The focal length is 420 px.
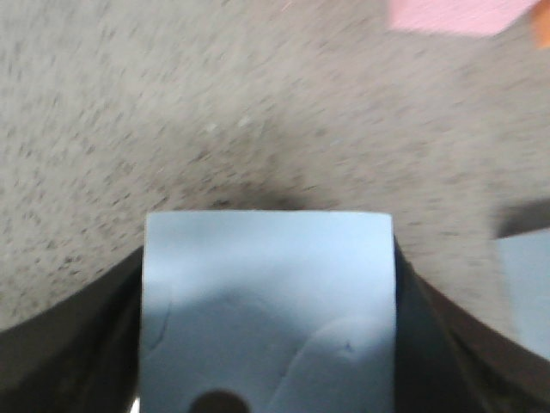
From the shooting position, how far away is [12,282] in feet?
0.577

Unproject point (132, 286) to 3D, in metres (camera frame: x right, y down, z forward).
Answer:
(-0.032, 0.022, 0.095)

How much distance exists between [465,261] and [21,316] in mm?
196

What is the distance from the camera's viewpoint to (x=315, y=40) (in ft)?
0.698

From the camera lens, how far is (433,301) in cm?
8.8

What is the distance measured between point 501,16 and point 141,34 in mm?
175

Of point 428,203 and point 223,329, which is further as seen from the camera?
point 428,203

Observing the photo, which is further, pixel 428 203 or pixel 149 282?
pixel 428 203

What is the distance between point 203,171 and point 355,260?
11.4 centimetres

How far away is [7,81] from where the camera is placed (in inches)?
7.54

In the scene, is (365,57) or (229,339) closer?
(229,339)

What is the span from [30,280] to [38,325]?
0.398 ft

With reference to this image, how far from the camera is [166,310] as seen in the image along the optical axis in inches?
3.56

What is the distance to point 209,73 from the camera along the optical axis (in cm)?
20.3

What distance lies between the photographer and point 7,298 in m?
0.174

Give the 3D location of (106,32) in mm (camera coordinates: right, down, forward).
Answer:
(-80, -73, 201)

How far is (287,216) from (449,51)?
0.171 m

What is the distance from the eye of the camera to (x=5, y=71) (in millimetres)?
192

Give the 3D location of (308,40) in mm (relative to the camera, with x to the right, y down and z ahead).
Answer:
(17, -74, 212)

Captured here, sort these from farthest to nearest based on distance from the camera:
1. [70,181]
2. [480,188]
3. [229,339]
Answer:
1. [480,188]
2. [70,181]
3. [229,339]

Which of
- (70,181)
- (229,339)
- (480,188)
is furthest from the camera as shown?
(480,188)

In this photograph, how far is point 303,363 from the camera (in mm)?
90

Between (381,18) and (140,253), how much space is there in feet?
0.582
